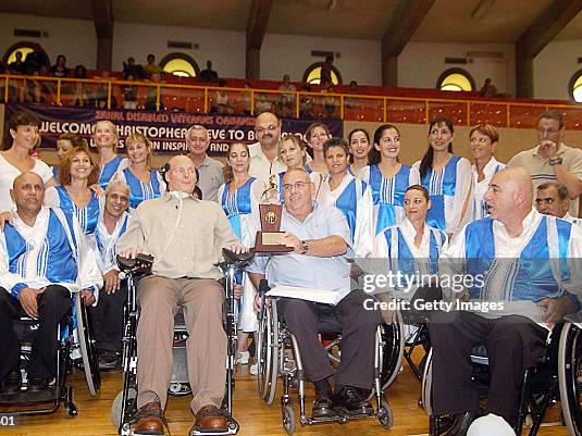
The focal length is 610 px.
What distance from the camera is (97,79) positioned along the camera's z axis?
948 centimetres

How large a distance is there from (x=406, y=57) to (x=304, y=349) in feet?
40.3

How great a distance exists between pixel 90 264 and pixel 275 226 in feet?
3.29

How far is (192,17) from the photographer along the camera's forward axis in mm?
12756

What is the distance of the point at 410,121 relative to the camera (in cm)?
1042

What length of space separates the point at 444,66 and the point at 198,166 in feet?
35.8

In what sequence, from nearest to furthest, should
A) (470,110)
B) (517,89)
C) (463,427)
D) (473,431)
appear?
(473,431) → (463,427) → (470,110) → (517,89)

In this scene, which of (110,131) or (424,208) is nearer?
(424,208)

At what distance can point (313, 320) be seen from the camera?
2711mm

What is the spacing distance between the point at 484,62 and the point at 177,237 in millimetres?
12781

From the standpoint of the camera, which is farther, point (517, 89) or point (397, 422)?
point (517, 89)

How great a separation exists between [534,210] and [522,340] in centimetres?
61

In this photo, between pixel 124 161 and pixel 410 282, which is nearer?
pixel 410 282

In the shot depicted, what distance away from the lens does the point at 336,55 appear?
1377 centimetres

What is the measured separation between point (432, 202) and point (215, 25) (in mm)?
10335

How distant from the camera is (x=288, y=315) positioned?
8.88 ft

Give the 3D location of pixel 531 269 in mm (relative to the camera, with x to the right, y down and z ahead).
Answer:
(983, 209, 2507)

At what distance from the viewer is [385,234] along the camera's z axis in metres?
3.29

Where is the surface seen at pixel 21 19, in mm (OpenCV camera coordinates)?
(-5500, -4059, 12487)

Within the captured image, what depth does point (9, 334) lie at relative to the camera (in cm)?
270

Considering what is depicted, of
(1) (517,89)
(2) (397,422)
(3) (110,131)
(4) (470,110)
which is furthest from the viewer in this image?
(1) (517,89)

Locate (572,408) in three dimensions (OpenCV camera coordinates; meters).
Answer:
(1.00, 0.68, 2.18)

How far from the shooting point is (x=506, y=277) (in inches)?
99.4
